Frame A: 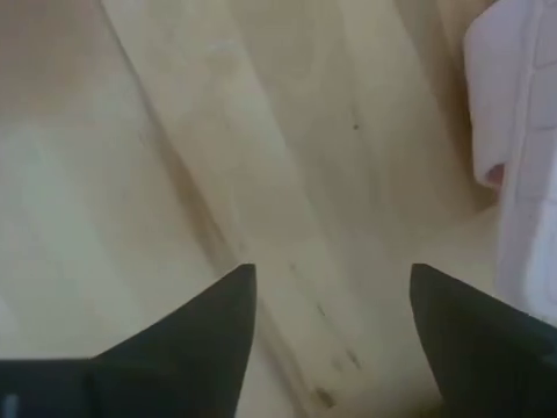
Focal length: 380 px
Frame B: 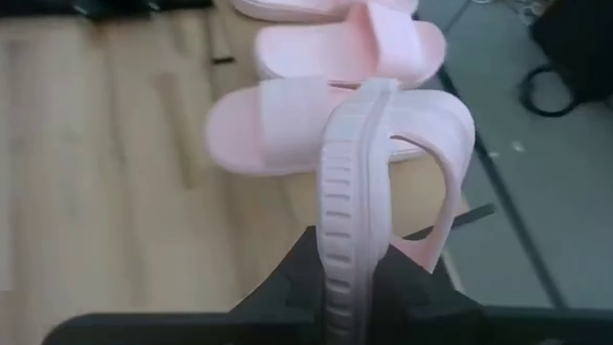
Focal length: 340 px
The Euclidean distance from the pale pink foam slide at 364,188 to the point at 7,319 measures 49.0 cm.
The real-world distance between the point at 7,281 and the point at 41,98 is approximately 25.8 cm.
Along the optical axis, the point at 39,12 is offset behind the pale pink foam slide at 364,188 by 44.5 cm.
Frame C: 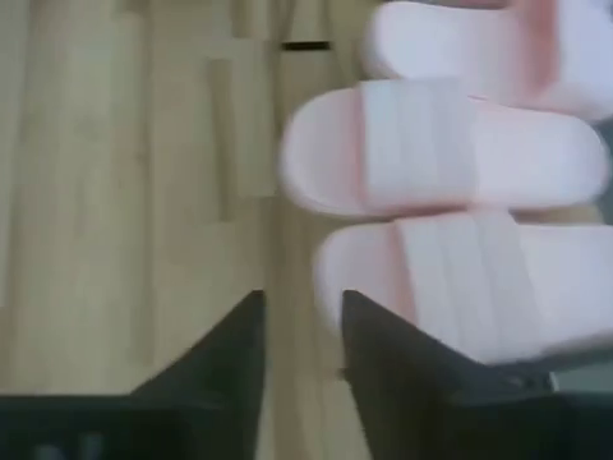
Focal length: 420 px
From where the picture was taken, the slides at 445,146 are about 27.3 cm away.
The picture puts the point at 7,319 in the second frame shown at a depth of 38.0 cm.
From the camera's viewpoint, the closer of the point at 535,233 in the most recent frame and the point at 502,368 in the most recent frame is the point at 502,368 in the most recent frame.
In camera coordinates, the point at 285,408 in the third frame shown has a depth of 40.1 cm.
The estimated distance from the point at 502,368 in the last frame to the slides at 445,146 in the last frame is 14.4 cm.
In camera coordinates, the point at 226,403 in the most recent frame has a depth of 5.3 cm.
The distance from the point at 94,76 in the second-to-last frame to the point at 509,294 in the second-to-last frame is 168.5 cm.
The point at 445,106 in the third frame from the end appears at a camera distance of 18.7 cm.
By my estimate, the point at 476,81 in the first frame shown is 16.5 cm from the camera.
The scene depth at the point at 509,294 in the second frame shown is 146.2 cm.
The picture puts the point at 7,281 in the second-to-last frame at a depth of 39.5 cm.
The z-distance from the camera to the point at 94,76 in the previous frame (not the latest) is 52.4 cm.
